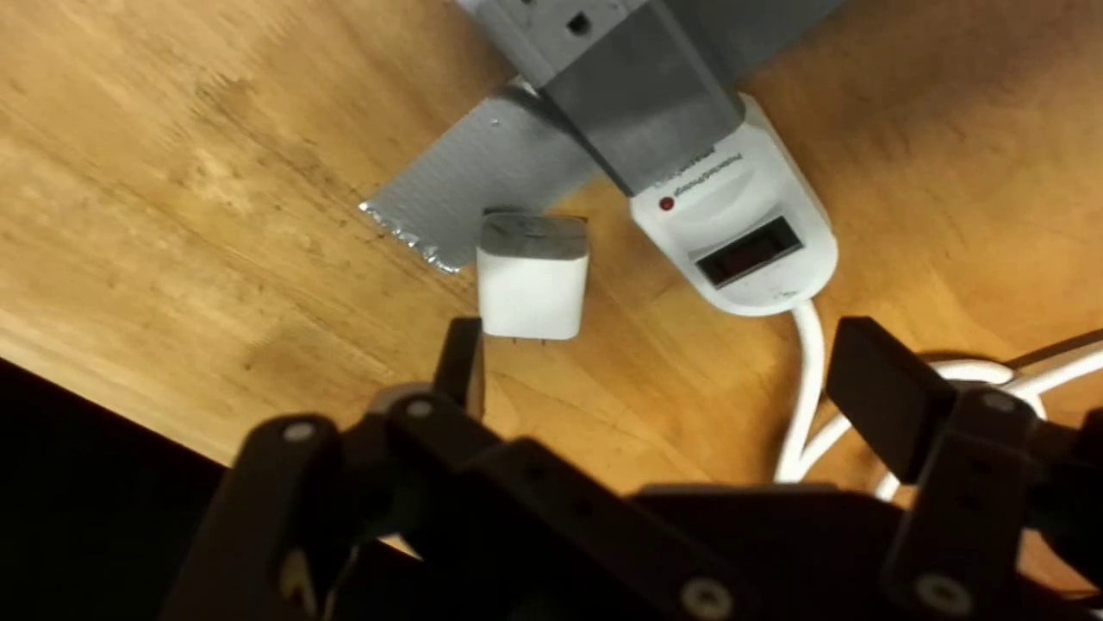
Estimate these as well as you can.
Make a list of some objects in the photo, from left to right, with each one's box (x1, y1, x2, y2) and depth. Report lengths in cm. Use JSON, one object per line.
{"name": "gray duct tape", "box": [360, 0, 844, 273], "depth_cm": 23.6}
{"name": "white power adapter", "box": [477, 213, 589, 340], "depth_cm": 23.8}
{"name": "white power adapter", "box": [631, 96, 838, 317], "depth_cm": 21.4}
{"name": "white power cord", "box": [775, 301, 1103, 501], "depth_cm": 33.5}

